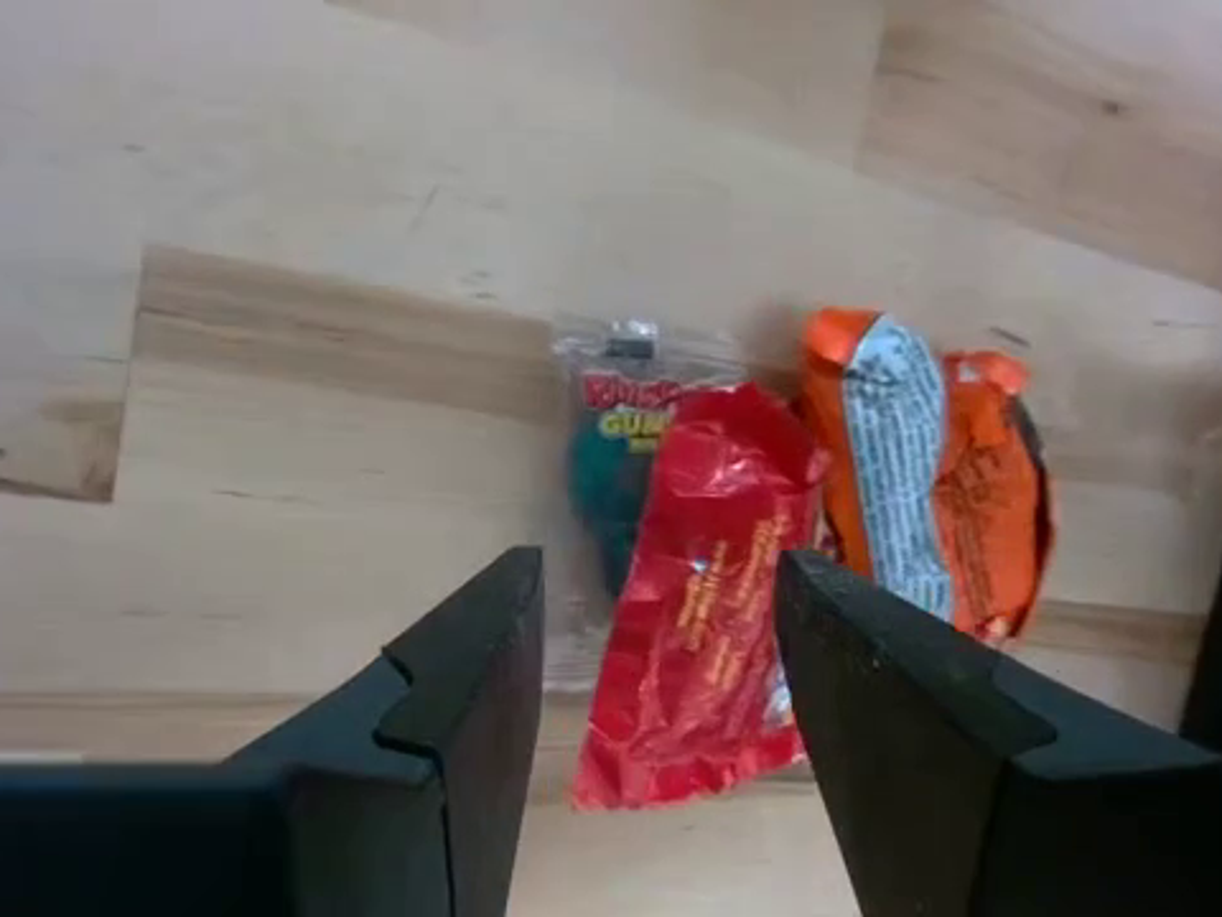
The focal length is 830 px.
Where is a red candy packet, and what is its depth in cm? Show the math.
Pixel: (691, 729)
Edges: (681, 800), (771, 394)
Size in pixels = √((771 - 681)² + (800 - 394)²) = 416 px
Actual size ≈ 7.7 cm
Depth = focal length · actual size / size in pixels = 830 · 7.7 / 416 = 15.4 cm
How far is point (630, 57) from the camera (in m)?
0.154
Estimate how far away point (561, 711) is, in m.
0.171
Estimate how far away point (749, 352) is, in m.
0.172
